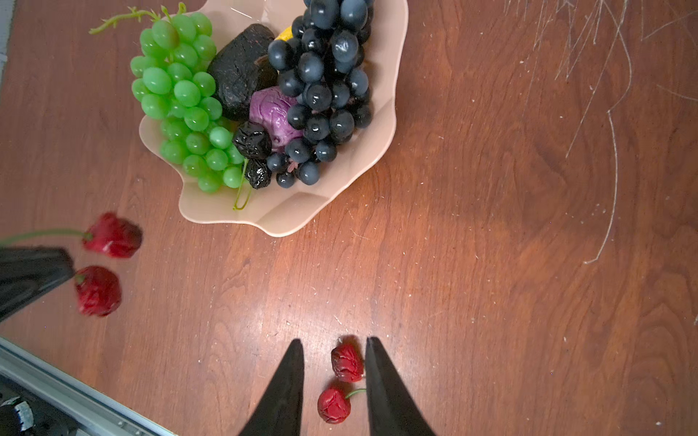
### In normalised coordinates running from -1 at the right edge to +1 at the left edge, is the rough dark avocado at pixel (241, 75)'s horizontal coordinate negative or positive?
positive

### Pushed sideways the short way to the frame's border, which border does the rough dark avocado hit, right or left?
left

